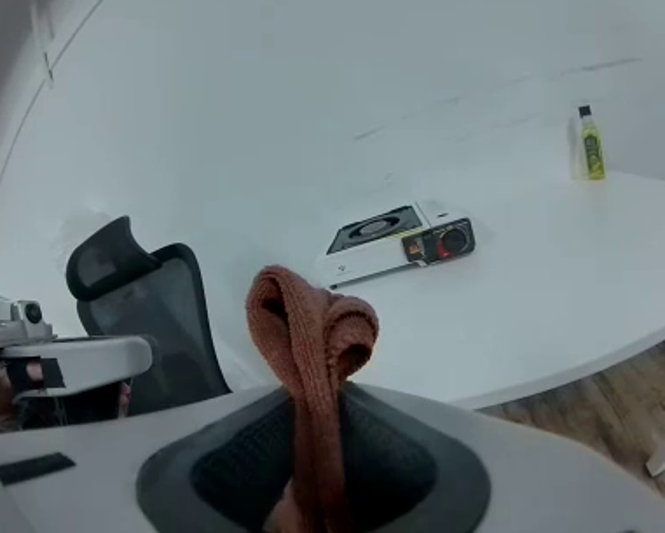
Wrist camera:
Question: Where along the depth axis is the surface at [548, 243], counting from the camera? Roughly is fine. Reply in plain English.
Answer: It's roughly 42 centimetres from the lens.

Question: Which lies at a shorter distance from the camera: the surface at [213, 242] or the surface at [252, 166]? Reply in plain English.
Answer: The surface at [252, 166] is closer.

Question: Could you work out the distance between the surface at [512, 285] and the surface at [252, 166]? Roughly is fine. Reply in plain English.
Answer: roughly 77 centimetres

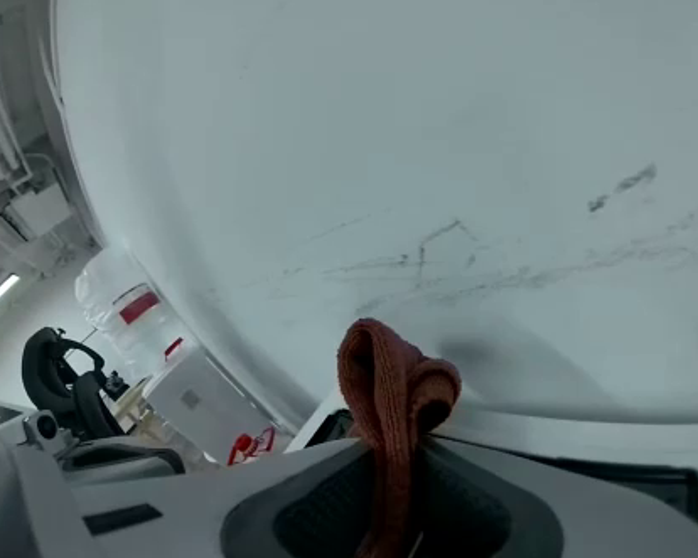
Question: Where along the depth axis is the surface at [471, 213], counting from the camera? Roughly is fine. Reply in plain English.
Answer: It's roughly 9 centimetres from the lens.

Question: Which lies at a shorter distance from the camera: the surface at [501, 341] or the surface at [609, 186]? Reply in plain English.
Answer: The surface at [609, 186] is closer.

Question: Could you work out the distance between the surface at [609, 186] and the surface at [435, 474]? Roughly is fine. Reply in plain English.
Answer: roughly 12 centimetres

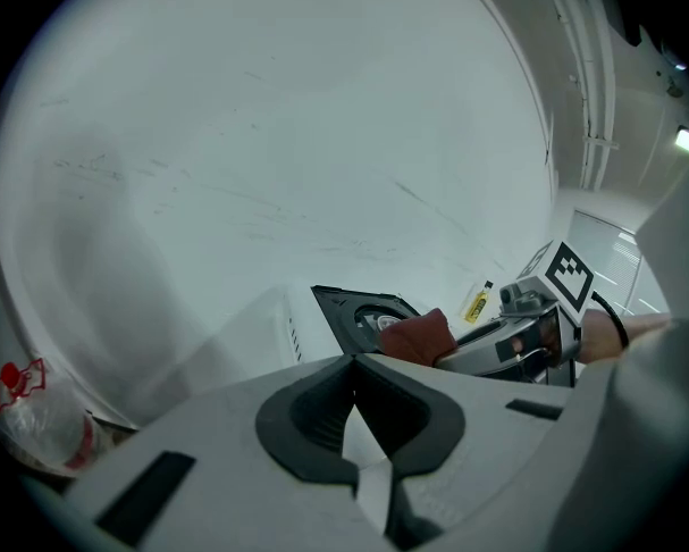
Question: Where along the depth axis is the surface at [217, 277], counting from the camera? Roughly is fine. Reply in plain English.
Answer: It's roughly 25 centimetres from the lens.

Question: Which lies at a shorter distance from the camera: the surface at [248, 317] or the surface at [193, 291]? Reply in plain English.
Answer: The surface at [193, 291] is closer.

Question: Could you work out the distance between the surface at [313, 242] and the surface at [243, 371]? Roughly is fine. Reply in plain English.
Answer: roughly 36 centimetres

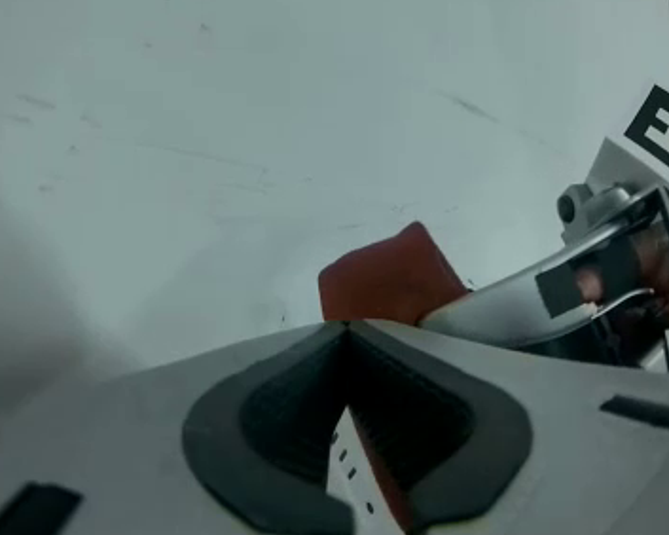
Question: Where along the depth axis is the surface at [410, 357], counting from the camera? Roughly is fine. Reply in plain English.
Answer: It's roughly 8 centimetres from the lens.

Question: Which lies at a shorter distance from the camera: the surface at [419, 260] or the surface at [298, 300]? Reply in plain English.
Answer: The surface at [419, 260] is closer.

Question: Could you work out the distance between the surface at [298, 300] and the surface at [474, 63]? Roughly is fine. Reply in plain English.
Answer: roughly 35 centimetres

